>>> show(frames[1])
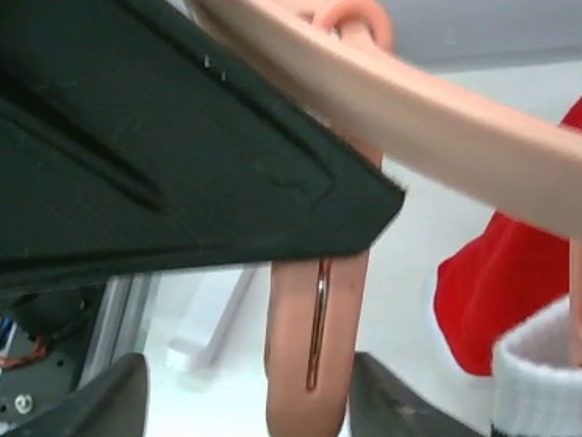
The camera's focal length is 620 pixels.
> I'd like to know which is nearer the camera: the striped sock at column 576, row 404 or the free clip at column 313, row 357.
the free clip
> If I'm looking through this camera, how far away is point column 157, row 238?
8.9 cm
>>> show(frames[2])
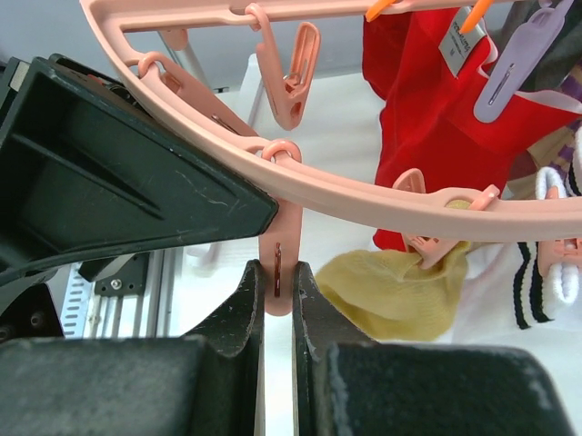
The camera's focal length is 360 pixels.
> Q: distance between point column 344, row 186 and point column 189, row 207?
4.9 cm
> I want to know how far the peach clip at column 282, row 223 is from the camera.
11.6 cm
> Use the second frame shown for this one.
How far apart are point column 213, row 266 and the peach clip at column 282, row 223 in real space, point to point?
38.2 cm
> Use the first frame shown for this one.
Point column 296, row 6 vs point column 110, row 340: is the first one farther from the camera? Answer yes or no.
no
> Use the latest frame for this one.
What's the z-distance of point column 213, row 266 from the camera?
48.0 cm
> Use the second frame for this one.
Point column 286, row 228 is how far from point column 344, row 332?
4.8 cm
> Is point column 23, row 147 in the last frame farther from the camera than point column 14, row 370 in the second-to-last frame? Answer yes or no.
no
